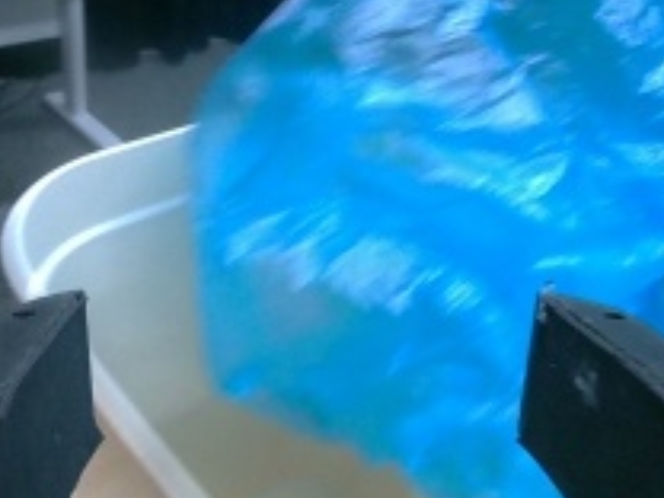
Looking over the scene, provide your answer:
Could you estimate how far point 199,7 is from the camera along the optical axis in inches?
92.32

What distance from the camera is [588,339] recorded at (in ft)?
0.286

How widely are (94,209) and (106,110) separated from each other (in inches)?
77.92

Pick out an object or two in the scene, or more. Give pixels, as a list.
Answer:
- bag [458,221]

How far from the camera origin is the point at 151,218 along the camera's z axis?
0.627 ft

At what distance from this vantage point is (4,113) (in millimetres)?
1884

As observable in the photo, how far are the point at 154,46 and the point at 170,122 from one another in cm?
43.7

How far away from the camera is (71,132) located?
1875 millimetres

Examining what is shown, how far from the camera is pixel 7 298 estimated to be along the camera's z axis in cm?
134.3

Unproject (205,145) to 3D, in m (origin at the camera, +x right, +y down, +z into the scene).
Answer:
(-0.035, -0.029, 0.192)

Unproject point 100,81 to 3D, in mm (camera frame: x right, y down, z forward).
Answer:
(-728, -525, 2135)

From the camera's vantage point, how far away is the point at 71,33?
179.1 cm

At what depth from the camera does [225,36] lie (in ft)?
8.252
